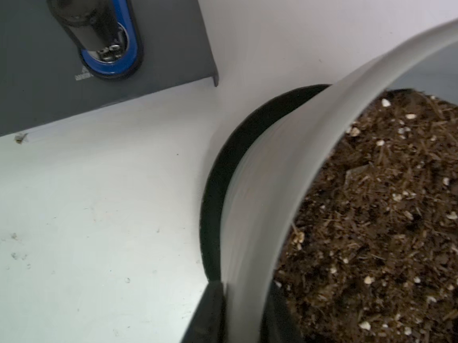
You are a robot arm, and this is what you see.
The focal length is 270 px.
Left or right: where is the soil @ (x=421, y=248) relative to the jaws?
The side of the gripper that the soil @ (x=421, y=248) is on is the right.
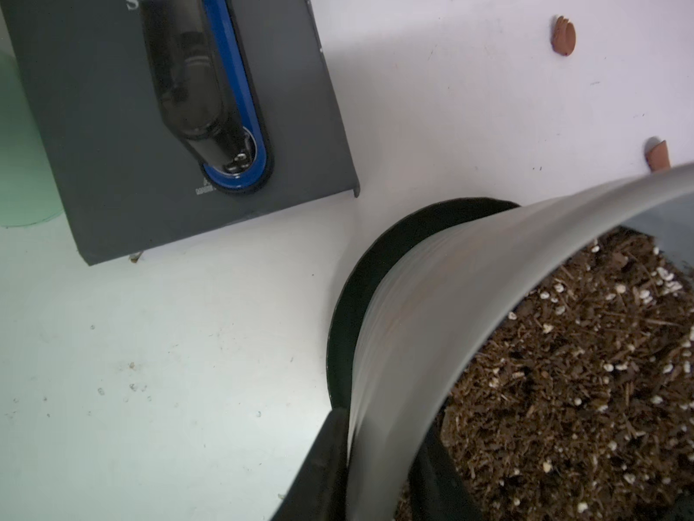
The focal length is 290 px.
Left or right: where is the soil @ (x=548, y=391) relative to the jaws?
The side of the gripper that the soil @ (x=548, y=391) is on is the right.
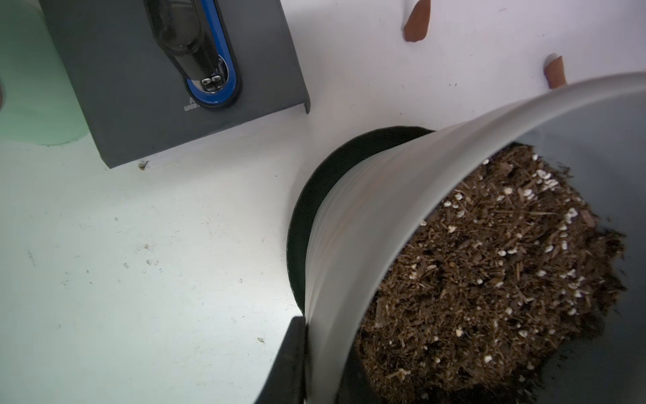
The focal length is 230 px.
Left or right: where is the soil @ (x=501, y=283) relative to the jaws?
The side of the gripper that the soil @ (x=501, y=283) is on is the right.
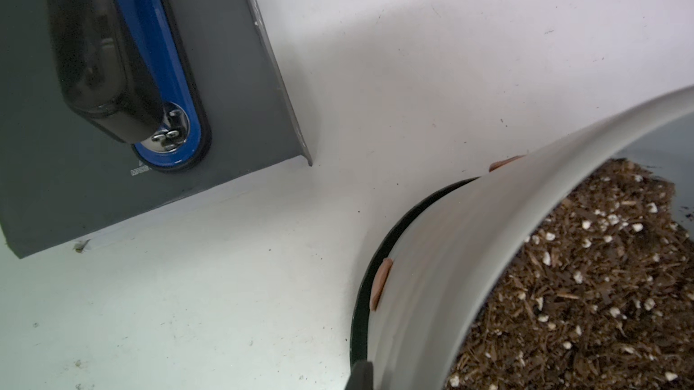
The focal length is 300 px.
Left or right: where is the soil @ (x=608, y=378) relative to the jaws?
The side of the gripper that the soil @ (x=608, y=378) is on is the right.
